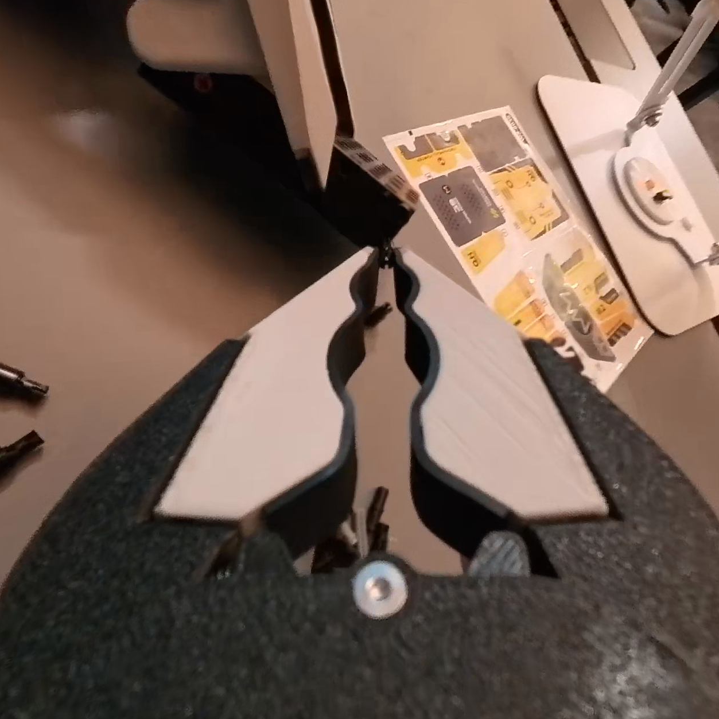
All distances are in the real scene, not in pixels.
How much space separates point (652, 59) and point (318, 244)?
0.524m

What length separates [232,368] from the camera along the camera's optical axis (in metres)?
0.092

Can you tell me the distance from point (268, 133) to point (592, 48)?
422 mm

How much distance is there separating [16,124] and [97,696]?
18.9 centimetres

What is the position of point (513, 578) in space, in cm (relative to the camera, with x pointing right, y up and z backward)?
(1.8, -2.5, -5.6)

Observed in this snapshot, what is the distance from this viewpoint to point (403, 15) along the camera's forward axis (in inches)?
10.97

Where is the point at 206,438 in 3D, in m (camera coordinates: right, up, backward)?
(-0.024, -0.012, -0.079)

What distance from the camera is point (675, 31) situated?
225.7 cm

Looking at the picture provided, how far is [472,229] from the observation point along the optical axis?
25.6 cm

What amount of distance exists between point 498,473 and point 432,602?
23 millimetres

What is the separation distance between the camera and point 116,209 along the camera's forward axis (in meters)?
0.173

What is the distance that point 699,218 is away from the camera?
15.22 inches

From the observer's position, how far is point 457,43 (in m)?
0.299

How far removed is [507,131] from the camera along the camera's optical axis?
0.297m

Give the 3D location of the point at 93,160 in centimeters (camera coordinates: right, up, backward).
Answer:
(-9.9, 7.6, -17.3)

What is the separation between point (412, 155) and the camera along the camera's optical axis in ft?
0.819
